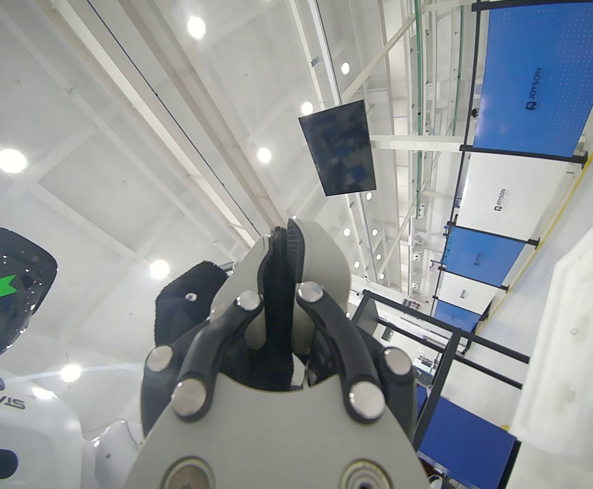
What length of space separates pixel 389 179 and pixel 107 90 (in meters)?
5.946

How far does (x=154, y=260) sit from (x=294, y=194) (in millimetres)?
3061

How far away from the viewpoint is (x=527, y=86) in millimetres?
2102

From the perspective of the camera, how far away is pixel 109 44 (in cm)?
234.8

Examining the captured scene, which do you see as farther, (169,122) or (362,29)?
(362,29)

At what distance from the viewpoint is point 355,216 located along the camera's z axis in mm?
6218

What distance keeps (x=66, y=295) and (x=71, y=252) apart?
2.130ft

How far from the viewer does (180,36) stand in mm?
2865

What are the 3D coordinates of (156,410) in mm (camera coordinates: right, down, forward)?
(-39, 46, 63)

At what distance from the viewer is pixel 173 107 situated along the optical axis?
3.333 m

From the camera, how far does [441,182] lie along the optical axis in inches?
209.06

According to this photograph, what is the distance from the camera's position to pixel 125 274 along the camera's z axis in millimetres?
3652

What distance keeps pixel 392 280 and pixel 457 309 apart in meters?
2.176

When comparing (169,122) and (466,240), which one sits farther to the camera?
(466,240)

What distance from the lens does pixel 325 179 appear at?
12.194 feet

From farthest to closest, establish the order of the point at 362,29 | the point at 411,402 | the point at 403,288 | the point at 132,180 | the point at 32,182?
the point at 403,288
the point at 362,29
the point at 132,180
the point at 32,182
the point at 411,402

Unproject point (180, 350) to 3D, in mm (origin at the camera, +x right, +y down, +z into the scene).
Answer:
(-38, 35, 77)

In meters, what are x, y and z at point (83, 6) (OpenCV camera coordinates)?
(-2.260, -2.527, 2.051)

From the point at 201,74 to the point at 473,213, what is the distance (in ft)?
14.814

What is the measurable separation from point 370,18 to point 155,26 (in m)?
4.083

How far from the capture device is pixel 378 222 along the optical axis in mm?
7104

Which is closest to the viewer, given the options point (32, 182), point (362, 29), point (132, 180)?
point (32, 182)

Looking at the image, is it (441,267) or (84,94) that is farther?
(441,267)
